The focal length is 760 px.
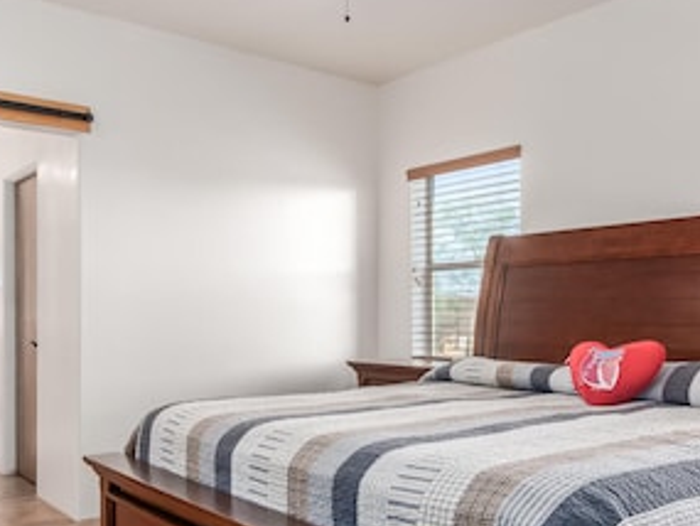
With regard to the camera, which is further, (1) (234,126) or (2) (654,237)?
(1) (234,126)

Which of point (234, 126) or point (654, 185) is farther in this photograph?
point (234, 126)

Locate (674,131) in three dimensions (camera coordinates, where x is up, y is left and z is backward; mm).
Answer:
(642, -1604, -3883)

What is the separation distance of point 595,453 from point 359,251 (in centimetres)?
363

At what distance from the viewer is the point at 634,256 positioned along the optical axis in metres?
3.81

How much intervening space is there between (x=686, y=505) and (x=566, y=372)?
1.72 m

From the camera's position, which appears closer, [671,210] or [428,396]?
[428,396]

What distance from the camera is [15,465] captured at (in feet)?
16.8

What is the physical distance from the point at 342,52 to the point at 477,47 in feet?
2.79

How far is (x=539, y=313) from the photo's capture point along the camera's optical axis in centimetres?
412

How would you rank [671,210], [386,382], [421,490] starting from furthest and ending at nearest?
1. [386,382]
2. [671,210]
3. [421,490]

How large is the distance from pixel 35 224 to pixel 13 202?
1.92ft

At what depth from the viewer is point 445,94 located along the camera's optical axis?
5116 mm

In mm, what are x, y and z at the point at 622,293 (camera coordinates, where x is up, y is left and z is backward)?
(-161, -1338, -3789)

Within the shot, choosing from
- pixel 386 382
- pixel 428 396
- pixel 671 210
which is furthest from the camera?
pixel 386 382

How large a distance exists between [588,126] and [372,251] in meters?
1.83

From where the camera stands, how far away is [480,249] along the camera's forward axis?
4.91 m

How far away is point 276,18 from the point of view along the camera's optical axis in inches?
171

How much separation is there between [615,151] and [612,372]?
1499 mm

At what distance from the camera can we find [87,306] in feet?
13.4

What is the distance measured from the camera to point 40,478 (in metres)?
4.51

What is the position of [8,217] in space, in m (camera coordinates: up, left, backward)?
(0.31, 2.40, -5.23)

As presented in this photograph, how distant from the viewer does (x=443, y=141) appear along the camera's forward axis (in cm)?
511
